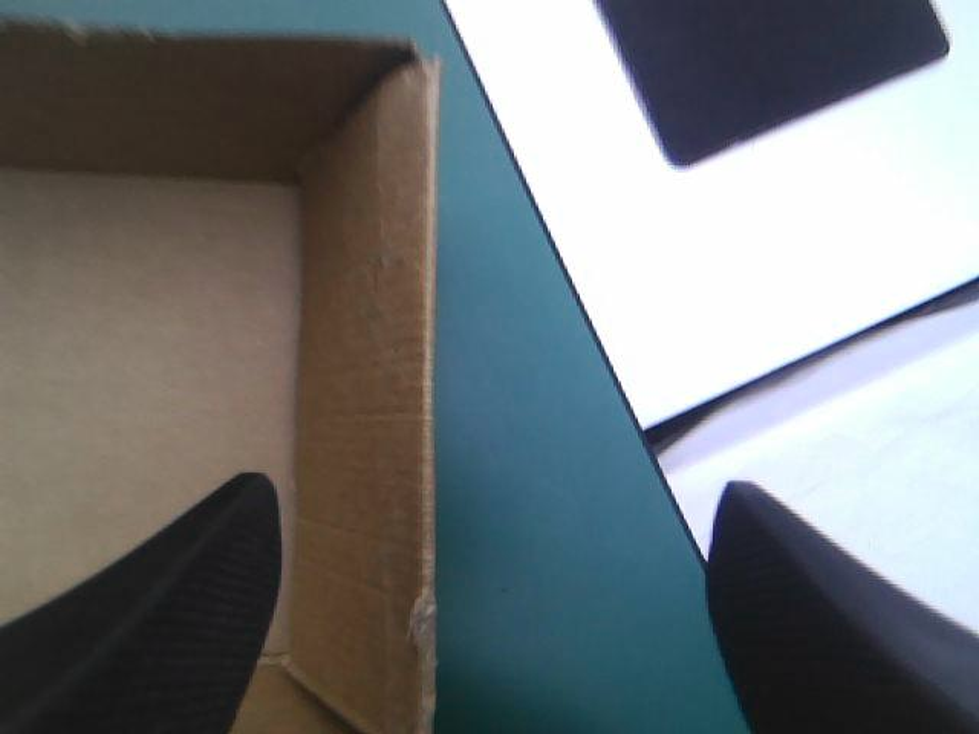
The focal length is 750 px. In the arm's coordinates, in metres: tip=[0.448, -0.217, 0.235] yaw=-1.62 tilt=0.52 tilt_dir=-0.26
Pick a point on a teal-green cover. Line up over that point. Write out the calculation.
Teal-green cover: at (575, 626)
Where the gripper would land: (437, 479)
Offset right in the picture ≈ 0.053 m
Offset up in the picture ≈ -0.051 m
Picture right, in the arm's axes = (cos(yaw), sin(yaw)) = (cos(-1.62), sin(-1.62)) = (-0.049, -0.999)
Picture up, in the arm's axes = (-sin(yaw), cos(yaw)) = (0.999, -0.049)
Move = offset right × picture right + offset up × picture up = 0.053 × (-0.049, -0.999) + (-0.051) × (0.999, -0.049) = (-0.054, -0.050) m
Goal = tip + move = (0.448, -0.217) + (-0.054, -0.050) = (0.394, -0.267) m
Distance to move = √((-0.054)² + (-0.050)²) = 0.074 m
Lined up before the move (within 0.02 m)? 0.074 ≥ 0.02, so no
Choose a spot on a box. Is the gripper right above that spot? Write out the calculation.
Box: at (219, 199)
Where the gripper would land: (437, 479)
Offset right in the picture ≈ -0.081 m
Offset up in the picture ≈ 0.097 m
Picture right, in the arm's axes = (cos(yaw), sin(yaw)) = (cos(-1.62), sin(-1.62)) = (-0.049, -0.999)
Picture up, in the arm's axes = (-sin(yaw), cos(yaw)) = (0.999, -0.049)
Move = offset right × picture right + offset up × picture up = -0.081 × (-0.049, -0.999) + 0.097 × (0.999, -0.049) = (0.101, 0.076) m
Goal = tip + move = (0.448, -0.217) + (0.101, 0.076) = (0.549, -0.141) m
Distance to move = √(0.101² + 0.076²) = 0.126 m
Lined up (within 0.02 m)? 0.126 ≥ 0.02, so no
